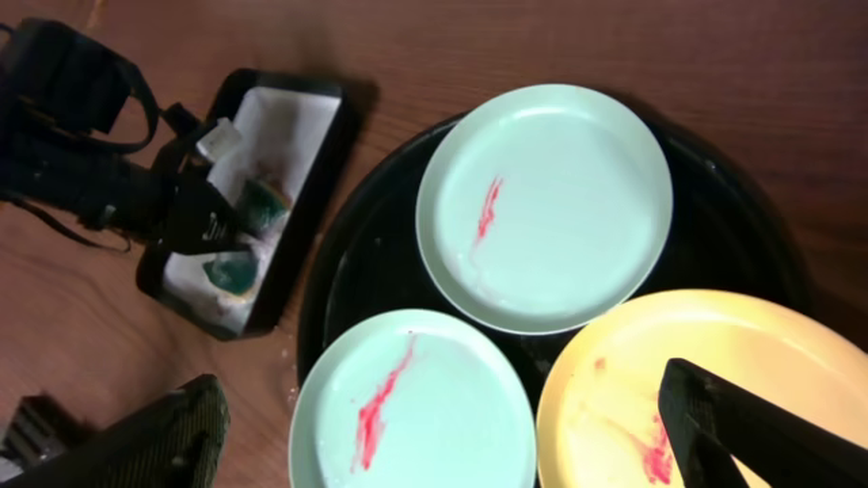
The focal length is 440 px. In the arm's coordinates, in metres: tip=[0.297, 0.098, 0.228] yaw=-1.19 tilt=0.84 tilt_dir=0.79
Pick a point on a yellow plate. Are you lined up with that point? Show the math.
Yellow plate: at (624, 393)
Going straight down, the gripper lands at: (568, 395)
Offset right in the image ≈ 0.034 m
Offset up in the image ≈ 0.001 m
Image right, in the arm's axes = (cos(yaw), sin(yaw)) = (cos(-1.19), sin(-1.19)) = (0.372, -0.928)
Image up, in the arm's axes = (-sin(yaw), cos(yaw)) = (0.928, 0.372)
Move = offset right × image right + offset up × image up = 0.034 × (0.372, -0.928) + 0.001 × (0.928, 0.372) = (0.014, -0.031) m
Goal = tip + move = (0.297, 0.098) + (0.014, -0.031) = (0.311, 0.067) m
Length of the move = √(0.014² + (-0.031)²) = 0.034 m
Lined up (within 0.02 m)? 0.034 ≥ 0.02, so no
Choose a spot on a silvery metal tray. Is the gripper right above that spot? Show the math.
Silvery metal tray: at (292, 115)
Going straight down, the gripper lands at: (568, 395)
Offset right in the image ≈ -0.266 m
Offset up in the image ≈ 0.285 m
Image right, in the arm's axes = (cos(yaw), sin(yaw)) = (cos(-1.19), sin(-1.19)) = (0.372, -0.928)
Image up, in the arm's axes = (-sin(yaw), cos(yaw)) = (0.928, 0.372)
Move = offset right × image right + offset up × image up = -0.266 × (0.372, -0.928) + 0.285 × (0.928, 0.372) = (0.166, 0.353) m
Goal = tip + move = (0.297, 0.098) + (0.166, 0.353) = (0.463, 0.451) m
Length of the move = √(0.166² + 0.353²) = 0.390 m
Lined up (within 0.02 m)? 0.390 ≥ 0.02, so no
